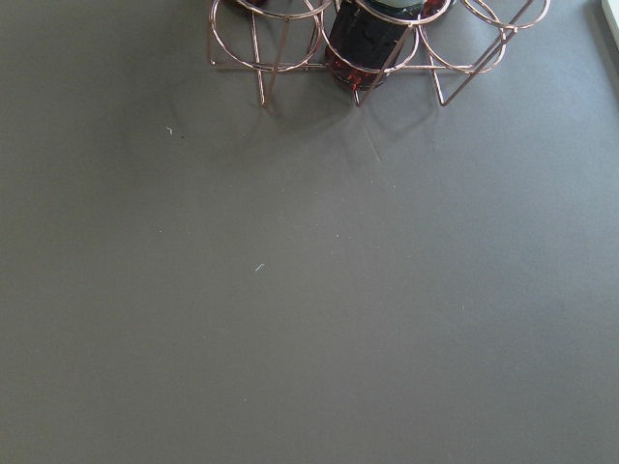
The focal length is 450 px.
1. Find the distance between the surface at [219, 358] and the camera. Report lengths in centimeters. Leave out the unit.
34.1
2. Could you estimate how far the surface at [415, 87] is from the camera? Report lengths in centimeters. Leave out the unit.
44.7
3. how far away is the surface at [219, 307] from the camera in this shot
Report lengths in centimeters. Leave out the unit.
35.1
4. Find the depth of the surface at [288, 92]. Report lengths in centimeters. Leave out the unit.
41.3
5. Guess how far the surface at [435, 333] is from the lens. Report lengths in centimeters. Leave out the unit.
38.6
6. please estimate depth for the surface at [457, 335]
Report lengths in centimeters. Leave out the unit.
39.0
